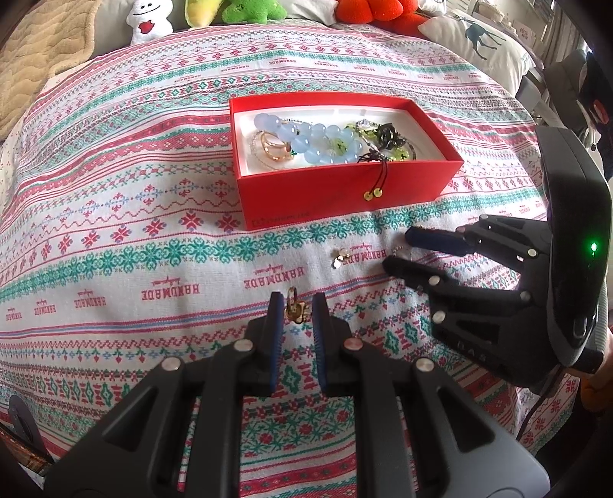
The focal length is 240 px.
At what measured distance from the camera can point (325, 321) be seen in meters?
0.094

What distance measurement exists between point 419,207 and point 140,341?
0.244m

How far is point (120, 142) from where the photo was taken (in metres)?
0.181

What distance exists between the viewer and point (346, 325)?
0.093 metres

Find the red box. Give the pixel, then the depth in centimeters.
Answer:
(345, 179), 14.2 centimeters

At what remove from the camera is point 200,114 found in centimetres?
20.6

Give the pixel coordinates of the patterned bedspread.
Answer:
[114,229]

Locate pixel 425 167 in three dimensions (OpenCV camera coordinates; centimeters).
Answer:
(9.5, -5.4, 14.9)

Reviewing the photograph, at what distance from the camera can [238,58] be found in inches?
10.72

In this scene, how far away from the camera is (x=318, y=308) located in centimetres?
10.4

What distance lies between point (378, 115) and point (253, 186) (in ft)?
0.484

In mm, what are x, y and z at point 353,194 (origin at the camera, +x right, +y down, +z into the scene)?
(40, -33, 160)

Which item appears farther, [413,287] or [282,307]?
[413,287]

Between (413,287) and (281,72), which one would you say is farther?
(281,72)

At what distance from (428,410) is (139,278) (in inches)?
6.43

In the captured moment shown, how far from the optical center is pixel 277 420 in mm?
101

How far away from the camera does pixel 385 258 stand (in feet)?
0.546

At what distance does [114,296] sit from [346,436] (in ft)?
0.553

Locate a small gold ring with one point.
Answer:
(295,308)
